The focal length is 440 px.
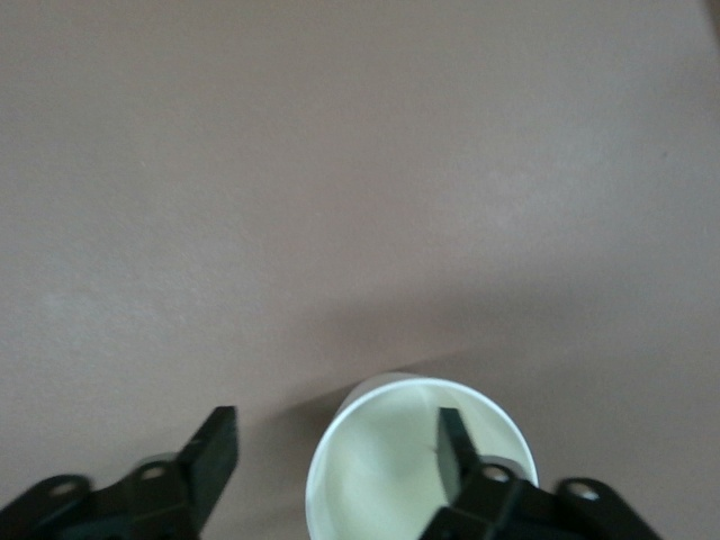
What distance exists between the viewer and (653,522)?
0.751 feet

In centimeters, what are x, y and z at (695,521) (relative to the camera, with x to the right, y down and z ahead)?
(17.7, 13.1, 23.1)

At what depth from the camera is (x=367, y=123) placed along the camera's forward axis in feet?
0.767

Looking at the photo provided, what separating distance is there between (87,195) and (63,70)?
6.6cm

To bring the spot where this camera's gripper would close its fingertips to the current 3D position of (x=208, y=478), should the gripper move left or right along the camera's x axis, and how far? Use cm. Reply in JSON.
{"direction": "left", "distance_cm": 3.7}

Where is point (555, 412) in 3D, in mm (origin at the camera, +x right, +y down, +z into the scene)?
(101, 73, 229)

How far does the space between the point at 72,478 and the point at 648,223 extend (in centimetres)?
28.4

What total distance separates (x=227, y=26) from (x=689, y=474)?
345 mm

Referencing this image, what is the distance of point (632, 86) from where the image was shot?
0.253 metres

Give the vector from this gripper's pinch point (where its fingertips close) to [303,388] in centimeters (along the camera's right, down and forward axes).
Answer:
(-2.0, -0.6, 5.3)

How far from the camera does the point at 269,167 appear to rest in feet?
0.742

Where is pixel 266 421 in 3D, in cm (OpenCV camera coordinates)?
(-4.8, 7.2, 21.4)

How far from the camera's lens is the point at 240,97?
228mm

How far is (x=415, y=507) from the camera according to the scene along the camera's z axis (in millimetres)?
198

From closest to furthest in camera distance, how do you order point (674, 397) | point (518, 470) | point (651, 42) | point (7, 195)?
point (518, 470) → point (7, 195) → point (674, 397) → point (651, 42)

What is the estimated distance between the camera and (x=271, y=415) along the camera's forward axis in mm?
215

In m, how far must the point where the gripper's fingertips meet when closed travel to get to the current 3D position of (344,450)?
0.044

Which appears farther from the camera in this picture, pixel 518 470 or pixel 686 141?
pixel 686 141

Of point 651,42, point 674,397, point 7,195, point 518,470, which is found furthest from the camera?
point 651,42

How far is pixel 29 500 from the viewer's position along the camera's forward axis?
0.331ft

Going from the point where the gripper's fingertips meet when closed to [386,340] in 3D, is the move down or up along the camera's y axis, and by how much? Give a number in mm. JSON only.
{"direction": "up", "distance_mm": 29}

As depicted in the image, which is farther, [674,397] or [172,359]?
[674,397]

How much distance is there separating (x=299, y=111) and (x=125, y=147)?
9.0cm

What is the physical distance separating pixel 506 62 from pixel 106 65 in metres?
0.215

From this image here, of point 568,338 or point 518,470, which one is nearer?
point 518,470

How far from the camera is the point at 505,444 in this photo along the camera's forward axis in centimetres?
15.6

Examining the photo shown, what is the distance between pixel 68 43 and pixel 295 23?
11.6 centimetres
